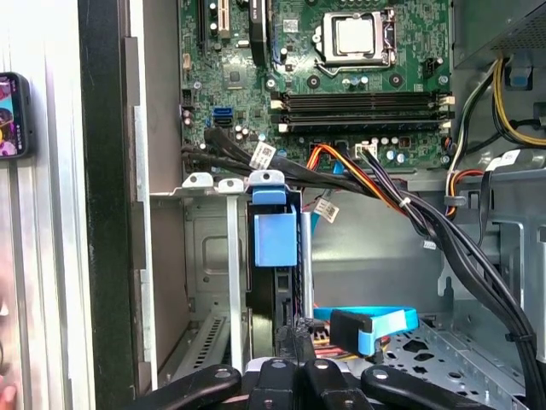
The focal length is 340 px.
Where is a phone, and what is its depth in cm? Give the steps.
Location: (15, 132)
Edge pixels: (16, 73), (16, 157)
Apparent size = 157 - 73 = 84 px
Real size: about 7.7 cm
Distance = focal length * real size / apparent size = 340 * 7.7 / 84 = 31.2 cm
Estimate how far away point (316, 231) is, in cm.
32.8
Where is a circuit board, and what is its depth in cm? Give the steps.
Location: (220, 74)
Edge pixels: (182, 84), (449, 84)
Apparent size = 449 - 182 = 267 px
Real size: about 24.4 cm
Distance = focal length * real size / apparent size = 340 * 24.4 / 267 = 31.1 cm
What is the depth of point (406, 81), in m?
0.307
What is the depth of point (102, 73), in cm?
14.9
